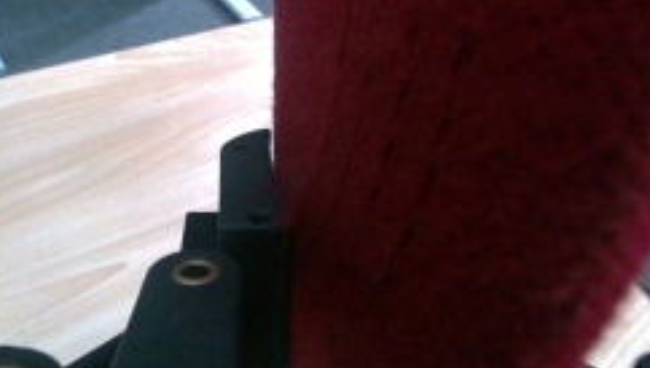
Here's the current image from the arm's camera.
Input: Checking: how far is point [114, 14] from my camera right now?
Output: 158.1 centimeters
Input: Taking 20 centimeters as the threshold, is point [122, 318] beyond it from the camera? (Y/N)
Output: Y
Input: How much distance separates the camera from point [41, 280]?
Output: 29.4 centimeters
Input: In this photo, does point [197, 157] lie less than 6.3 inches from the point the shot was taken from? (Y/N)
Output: N
